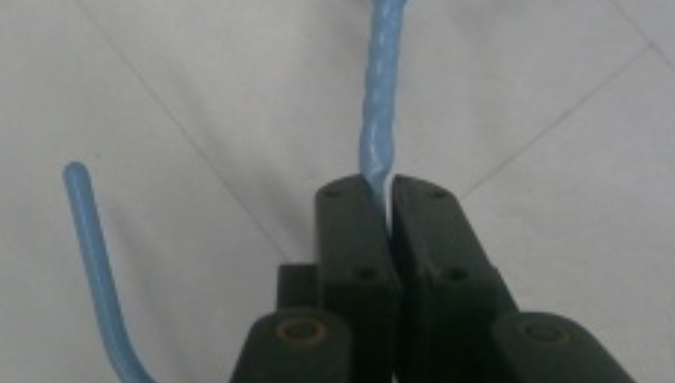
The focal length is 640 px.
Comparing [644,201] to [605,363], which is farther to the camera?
[644,201]

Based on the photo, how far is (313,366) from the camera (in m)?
0.065

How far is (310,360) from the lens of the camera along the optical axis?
6.5cm

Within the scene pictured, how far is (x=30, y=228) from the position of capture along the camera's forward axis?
154mm

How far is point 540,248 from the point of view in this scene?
0.142 m

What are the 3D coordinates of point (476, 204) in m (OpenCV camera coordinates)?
(0.031, 0.003, 0.143)

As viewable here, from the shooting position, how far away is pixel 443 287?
7.5 centimetres

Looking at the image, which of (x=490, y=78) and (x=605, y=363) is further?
(x=490, y=78)

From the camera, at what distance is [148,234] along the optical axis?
0.151m

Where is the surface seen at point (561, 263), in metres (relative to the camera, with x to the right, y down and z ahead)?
(0.049, 0.016, 0.141)

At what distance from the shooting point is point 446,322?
75 mm

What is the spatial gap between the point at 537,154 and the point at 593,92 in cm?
1.8

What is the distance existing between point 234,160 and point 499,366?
0.308 feet

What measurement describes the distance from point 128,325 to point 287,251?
0.042 meters

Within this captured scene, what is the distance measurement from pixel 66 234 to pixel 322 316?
10.3 cm

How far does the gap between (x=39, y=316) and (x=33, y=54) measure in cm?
6.4

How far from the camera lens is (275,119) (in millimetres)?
148

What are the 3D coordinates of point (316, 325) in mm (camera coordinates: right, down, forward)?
(-2, 15, 72)

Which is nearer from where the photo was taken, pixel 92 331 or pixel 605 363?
pixel 605 363

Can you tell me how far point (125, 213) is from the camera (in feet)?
0.496
